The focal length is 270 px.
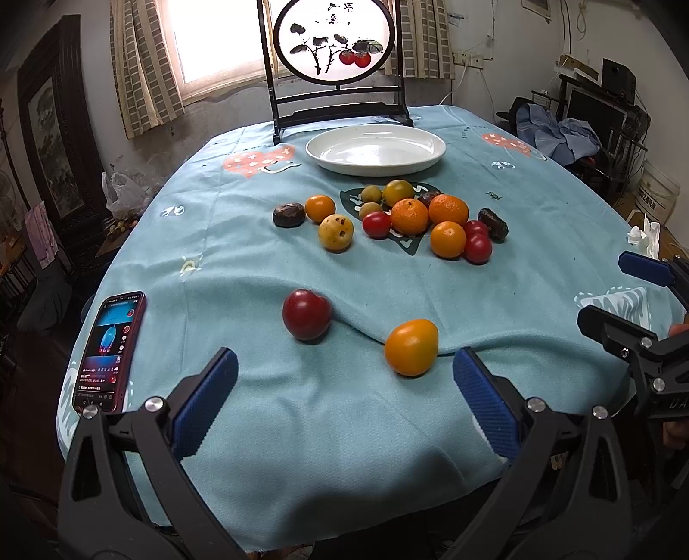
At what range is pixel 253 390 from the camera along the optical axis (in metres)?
0.175

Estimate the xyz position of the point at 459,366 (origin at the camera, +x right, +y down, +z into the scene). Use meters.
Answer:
(0.051, 0.041, 0.104)

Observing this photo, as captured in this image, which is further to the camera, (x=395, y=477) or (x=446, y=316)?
(x=446, y=316)

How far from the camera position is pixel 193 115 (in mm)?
1003

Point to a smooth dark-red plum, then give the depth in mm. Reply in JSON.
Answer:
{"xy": [306, 314], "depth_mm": 193}

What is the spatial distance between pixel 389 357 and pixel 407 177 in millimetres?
317

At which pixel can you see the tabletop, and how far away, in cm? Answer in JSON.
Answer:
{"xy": [344, 431], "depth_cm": 14.4}

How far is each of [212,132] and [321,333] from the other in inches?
52.83

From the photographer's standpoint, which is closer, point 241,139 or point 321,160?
point 321,160

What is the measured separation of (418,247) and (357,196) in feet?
0.444

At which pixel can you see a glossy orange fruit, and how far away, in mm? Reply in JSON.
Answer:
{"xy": [411, 346], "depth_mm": 167}

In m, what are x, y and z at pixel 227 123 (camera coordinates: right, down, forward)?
(-0.587, -0.751, 1.081)

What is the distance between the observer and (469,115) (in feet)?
2.207

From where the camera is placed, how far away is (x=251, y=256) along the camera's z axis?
0.957 feet

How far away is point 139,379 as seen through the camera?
179mm

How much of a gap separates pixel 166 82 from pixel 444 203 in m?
1.332

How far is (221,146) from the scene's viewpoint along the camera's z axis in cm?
62.8

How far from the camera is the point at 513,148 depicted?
0.475 metres

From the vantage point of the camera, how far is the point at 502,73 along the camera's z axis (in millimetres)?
986
